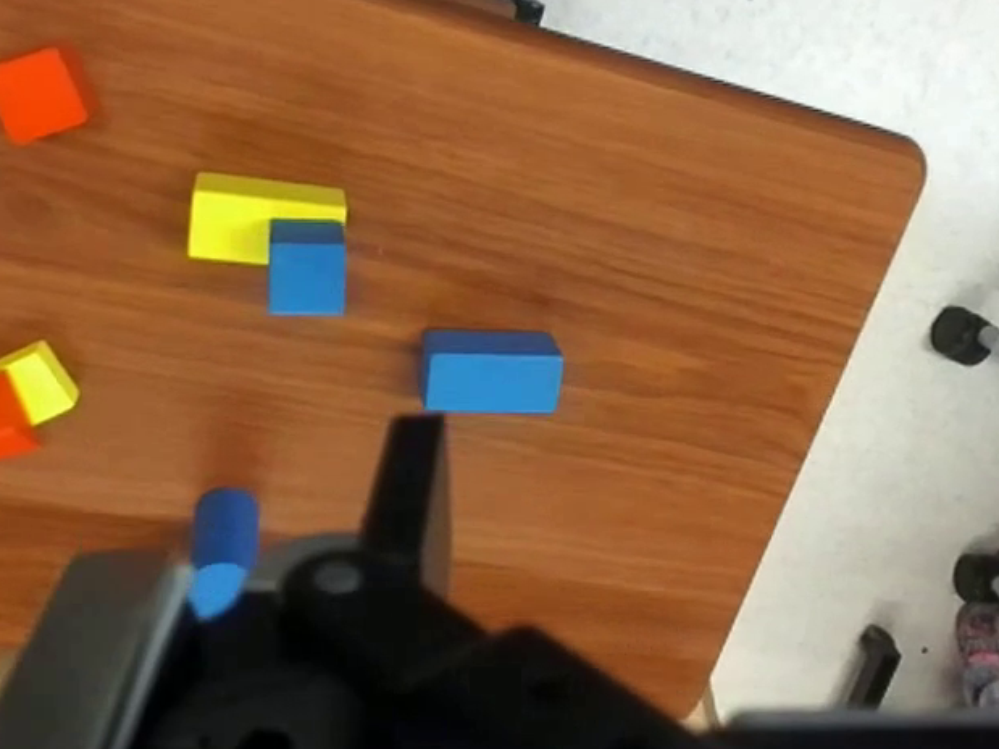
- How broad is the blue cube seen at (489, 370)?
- 36 mm
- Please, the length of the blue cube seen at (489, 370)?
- 61 mm
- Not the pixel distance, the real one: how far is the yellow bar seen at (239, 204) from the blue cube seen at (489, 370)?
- 127 mm
